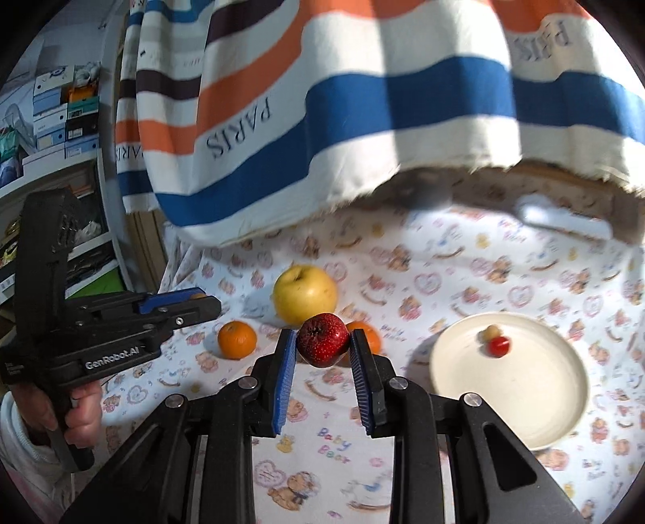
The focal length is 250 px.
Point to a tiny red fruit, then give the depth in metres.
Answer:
(499, 346), 0.214 metres

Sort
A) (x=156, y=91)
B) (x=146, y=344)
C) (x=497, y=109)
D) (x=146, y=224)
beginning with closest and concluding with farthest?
(x=146, y=344) < (x=497, y=109) < (x=156, y=91) < (x=146, y=224)

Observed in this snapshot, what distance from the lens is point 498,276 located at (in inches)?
9.77

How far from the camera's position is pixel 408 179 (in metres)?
0.275

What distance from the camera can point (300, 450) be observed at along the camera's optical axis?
16.9 centimetres

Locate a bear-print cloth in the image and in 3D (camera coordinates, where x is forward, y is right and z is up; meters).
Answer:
(335, 440), at (0.176, 0.011, -0.144)

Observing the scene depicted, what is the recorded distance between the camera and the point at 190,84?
0.332 metres

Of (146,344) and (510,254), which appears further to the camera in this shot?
(510,254)

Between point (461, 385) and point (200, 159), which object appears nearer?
point (461, 385)

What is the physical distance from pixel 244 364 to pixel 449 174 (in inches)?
13.61

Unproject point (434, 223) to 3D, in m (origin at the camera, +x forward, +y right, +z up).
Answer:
(0.265, 0.131, 0.057)

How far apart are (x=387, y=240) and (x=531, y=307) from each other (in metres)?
0.219

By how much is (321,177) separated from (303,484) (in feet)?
0.832

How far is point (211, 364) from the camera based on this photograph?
0.903 ft

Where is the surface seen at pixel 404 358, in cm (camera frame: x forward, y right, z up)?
(25.7, 9.3, -9.8)

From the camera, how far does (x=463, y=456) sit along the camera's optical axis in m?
0.049

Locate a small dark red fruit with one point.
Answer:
[322,339]

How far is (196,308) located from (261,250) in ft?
0.867

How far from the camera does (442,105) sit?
0.173 metres

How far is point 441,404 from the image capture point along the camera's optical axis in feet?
0.229

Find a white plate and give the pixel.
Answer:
[523,406]
